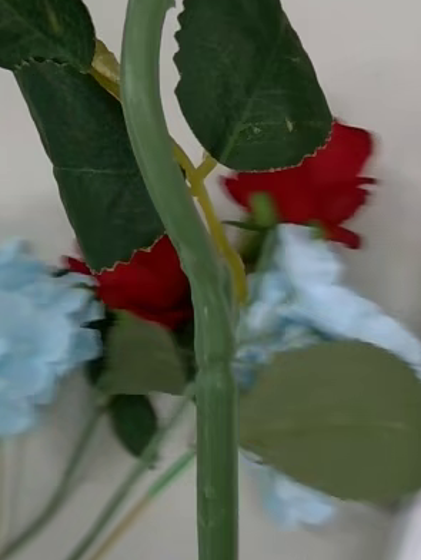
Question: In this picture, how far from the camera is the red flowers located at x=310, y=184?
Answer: approx. 27.4 centimeters

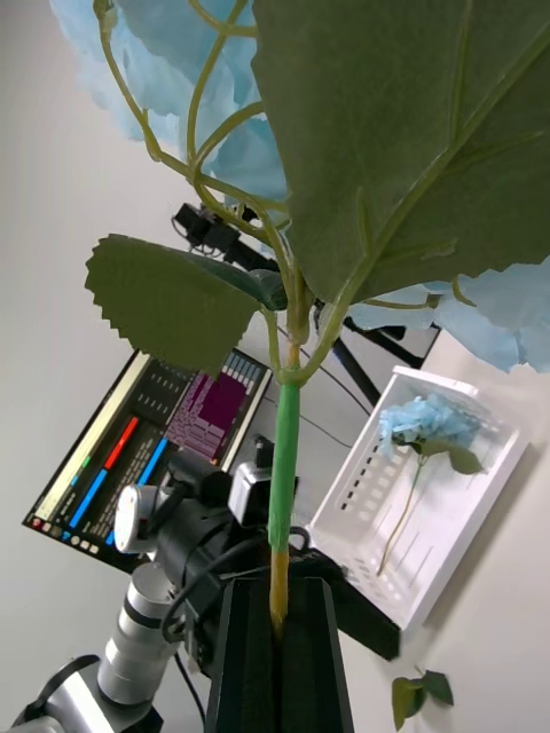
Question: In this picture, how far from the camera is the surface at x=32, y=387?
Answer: approx. 210.9 centimeters

